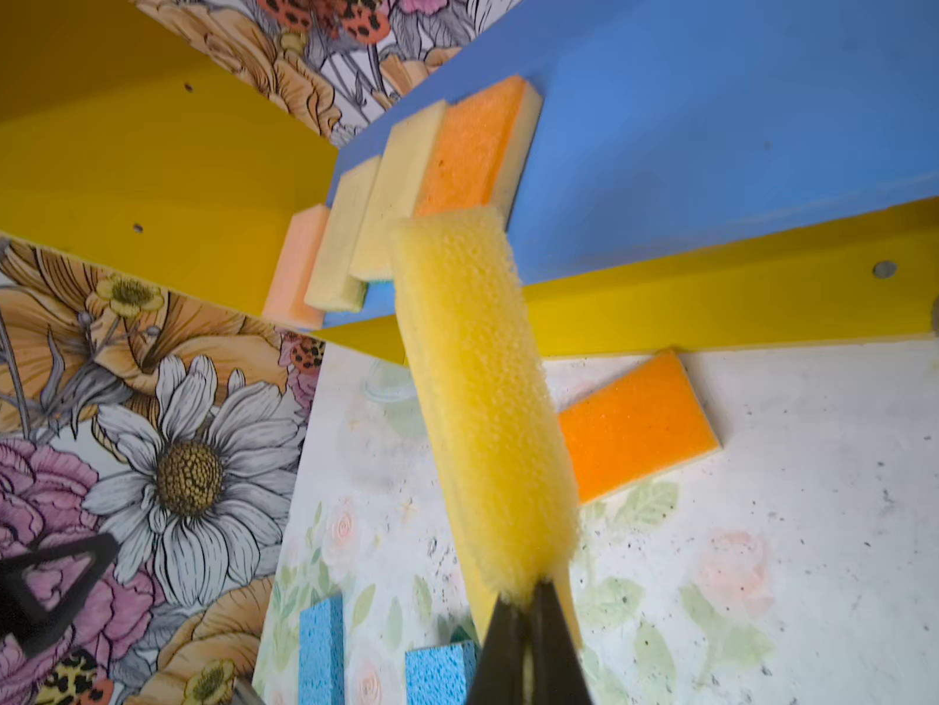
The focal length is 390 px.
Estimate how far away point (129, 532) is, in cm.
53.1
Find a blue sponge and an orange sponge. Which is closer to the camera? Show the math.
Blue sponge: pixel (442, 667), depth ≈ 31.8 cm
Orange sponge: pixel (638, 429), depth ≈ 27.6 cm
Compare the depths: 27.6 < 31.8
Closer: orange sponge
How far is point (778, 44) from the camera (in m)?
0.15
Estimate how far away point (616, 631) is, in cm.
27.3
